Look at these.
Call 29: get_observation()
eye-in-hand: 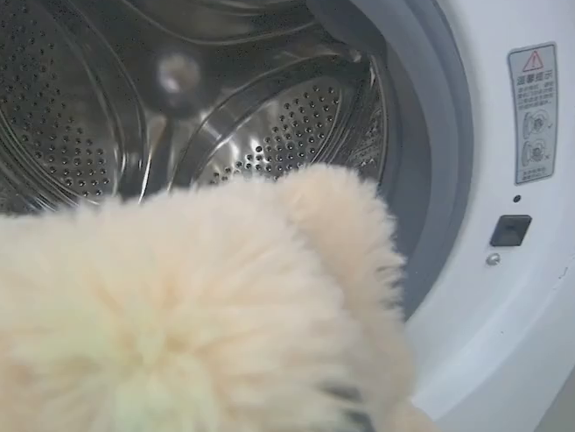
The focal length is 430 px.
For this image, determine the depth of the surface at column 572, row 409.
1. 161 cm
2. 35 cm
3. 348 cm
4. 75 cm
4

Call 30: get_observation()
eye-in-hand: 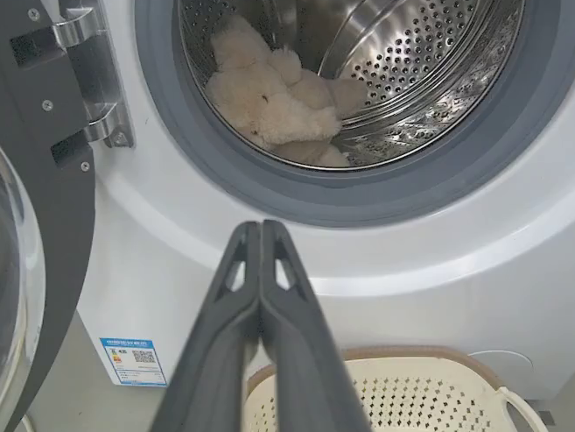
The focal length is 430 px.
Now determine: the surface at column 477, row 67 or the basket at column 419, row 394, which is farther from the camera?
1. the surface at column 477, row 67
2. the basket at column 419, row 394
1

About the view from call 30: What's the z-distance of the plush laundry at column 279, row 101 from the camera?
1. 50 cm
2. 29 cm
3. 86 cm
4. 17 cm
1

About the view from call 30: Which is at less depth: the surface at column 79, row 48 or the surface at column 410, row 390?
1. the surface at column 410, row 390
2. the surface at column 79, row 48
2

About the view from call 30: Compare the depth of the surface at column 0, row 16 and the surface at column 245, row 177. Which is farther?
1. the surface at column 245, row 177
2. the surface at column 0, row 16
1

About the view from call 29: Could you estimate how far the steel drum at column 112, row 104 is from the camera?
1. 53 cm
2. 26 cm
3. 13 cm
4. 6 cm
1

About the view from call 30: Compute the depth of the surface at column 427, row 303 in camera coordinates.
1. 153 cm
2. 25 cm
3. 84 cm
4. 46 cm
4

